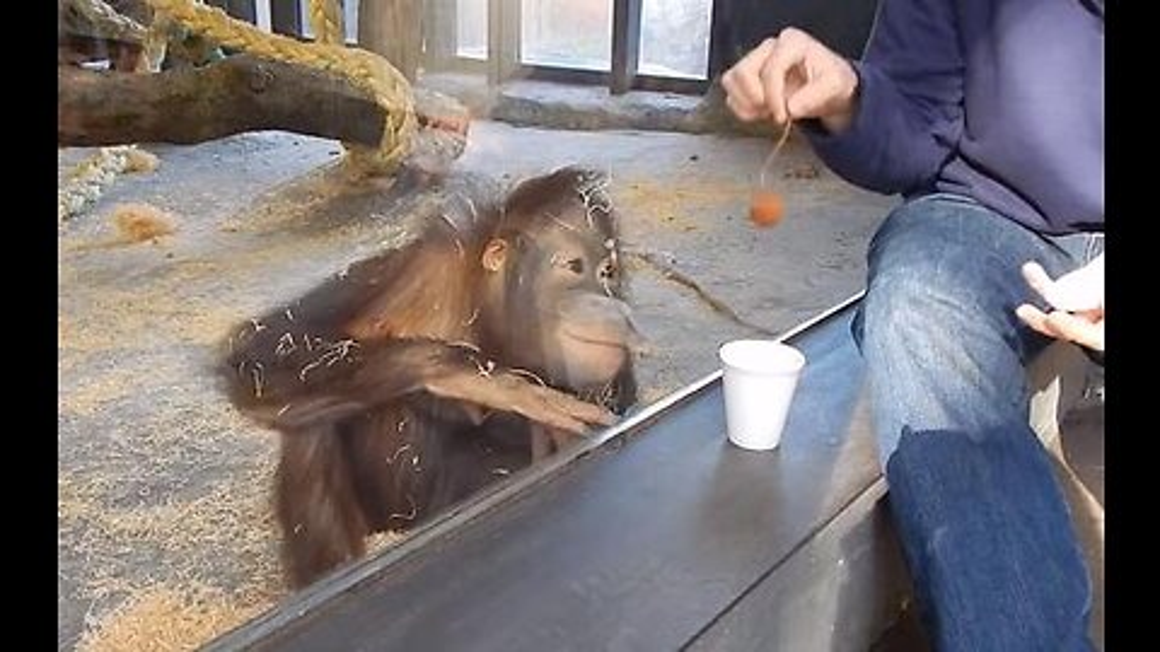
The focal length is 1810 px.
Prompt: How far is it from the surface at [755, 462] over to the white paper cup at pixel [760, 389]? Report lengths in m.
Response: 0.06 m.

Prompt: Checking: how far is the surface at [931, 216] from the surface at [861, 496]? Report lengths in m.
Response: 0.24 m.

Prompt: Quick one: depth of the white paper cup? Report lengths in m.
Response: 1.51 m.

Prompt: how far away is the surface at [755, 462] from the camera in this shot
Report lengths in m.
Response: 1.53 m.

Prompt: Estimate depth: the surface at [861, 496]. Report lengths in m.
Response: 1.49 m.

Prompt: The surface at [931, 216] — depth? Report lengths in m.
Response: 1.46 m.

